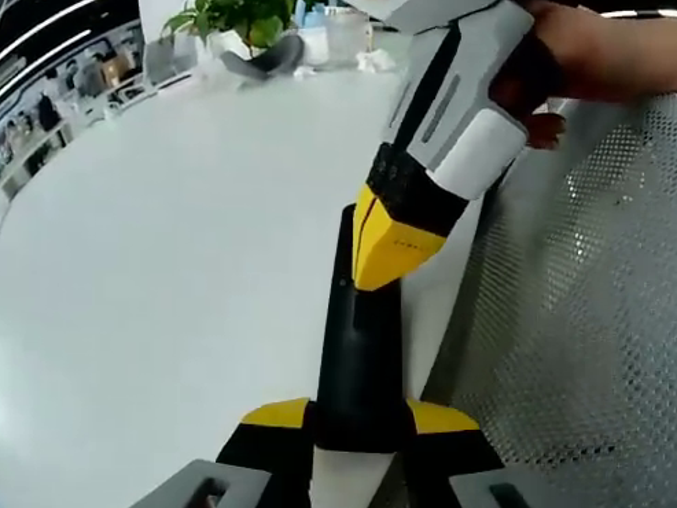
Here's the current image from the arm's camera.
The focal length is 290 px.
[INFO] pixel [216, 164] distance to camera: 11in
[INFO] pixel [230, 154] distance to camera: 12in
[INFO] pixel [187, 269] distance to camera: 7in
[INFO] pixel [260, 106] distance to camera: 15in
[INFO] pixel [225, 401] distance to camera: 5in
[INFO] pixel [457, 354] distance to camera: 6in
